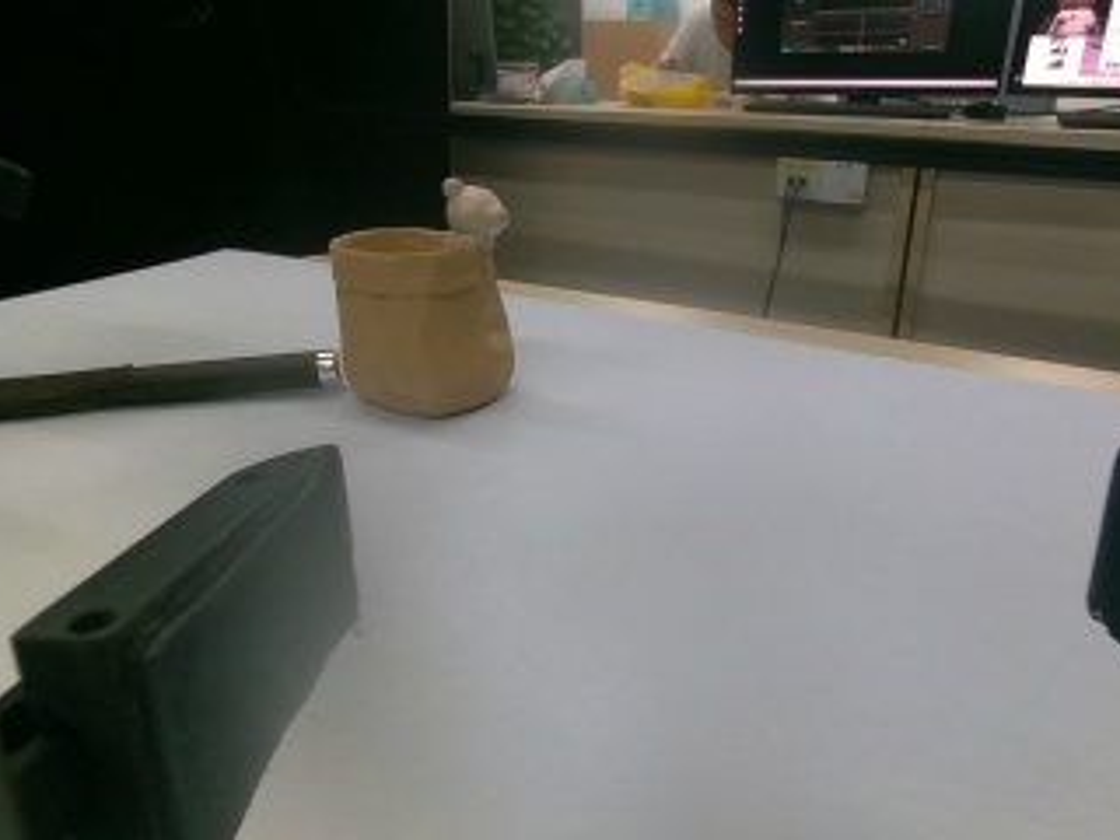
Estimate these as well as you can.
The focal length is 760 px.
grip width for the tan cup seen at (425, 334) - 8 cm.
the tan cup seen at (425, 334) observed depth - 35 cm.
